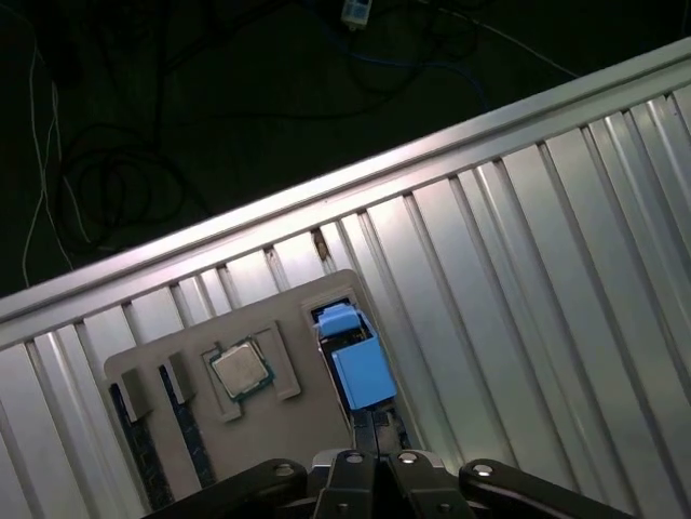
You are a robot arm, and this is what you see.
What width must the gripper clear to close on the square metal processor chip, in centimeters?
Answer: 3.5
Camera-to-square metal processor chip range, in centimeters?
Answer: 31.4
